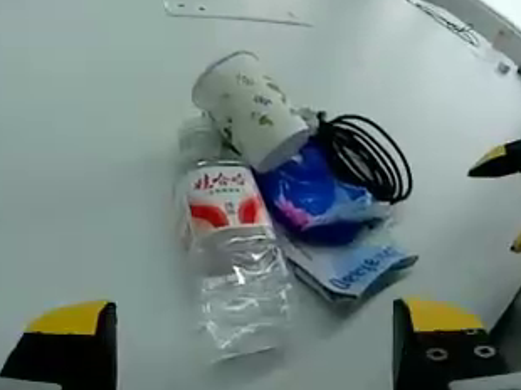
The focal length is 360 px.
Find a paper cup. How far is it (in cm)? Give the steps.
Position in the image: (236, 93)
Endpoints: (226, 133), (278, 86)
Size in the image = √((278 - 226)² + (133 - 86)²) = 70 px
Physical size ≈ 5.4 cm
Distance from the camera = focal length × physical size / size in the image = 360 × 5.4 / 70 = 27.8 cm
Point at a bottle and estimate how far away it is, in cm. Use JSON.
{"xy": [239, 271], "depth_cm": 18.8}
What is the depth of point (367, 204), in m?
0.266
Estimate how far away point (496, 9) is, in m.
1.976
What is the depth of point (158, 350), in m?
0.181
